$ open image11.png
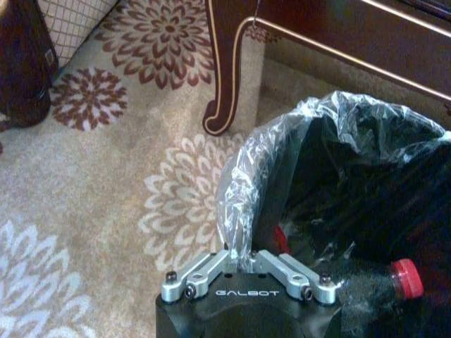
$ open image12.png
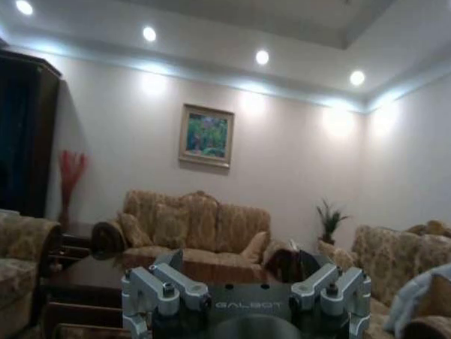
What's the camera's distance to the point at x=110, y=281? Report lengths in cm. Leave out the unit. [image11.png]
49.6
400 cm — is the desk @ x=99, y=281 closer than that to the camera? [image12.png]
yes
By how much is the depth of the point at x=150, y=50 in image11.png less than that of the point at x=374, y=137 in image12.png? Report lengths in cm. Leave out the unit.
279.5
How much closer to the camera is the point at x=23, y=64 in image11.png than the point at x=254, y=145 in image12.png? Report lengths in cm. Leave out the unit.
324.5
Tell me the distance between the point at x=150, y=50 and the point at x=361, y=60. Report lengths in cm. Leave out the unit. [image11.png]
71.2
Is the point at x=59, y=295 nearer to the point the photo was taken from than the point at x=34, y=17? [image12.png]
yes
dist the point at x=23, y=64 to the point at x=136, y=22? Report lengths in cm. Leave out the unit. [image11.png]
48.0
